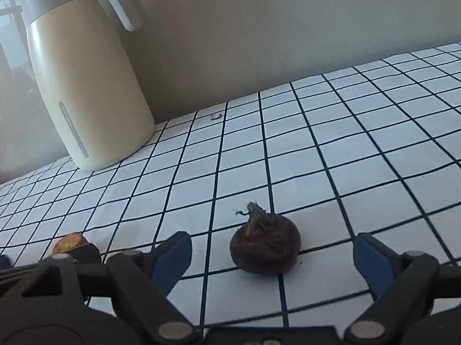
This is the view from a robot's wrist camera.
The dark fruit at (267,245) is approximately 1.5 inches in width.
